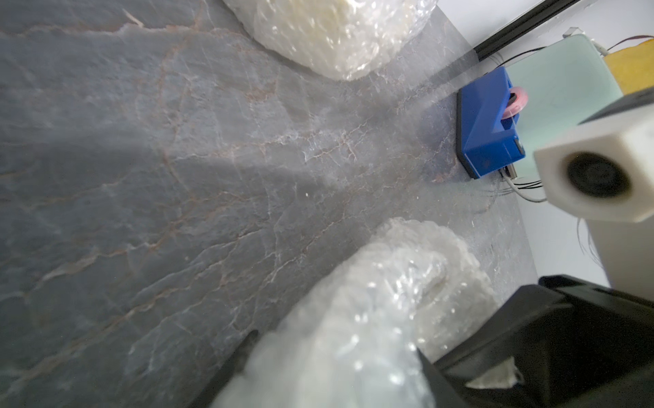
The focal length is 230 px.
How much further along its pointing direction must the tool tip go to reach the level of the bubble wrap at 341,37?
5.3 cm
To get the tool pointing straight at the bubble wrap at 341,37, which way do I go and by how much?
0.7 cm to the right and 10.4 cm up
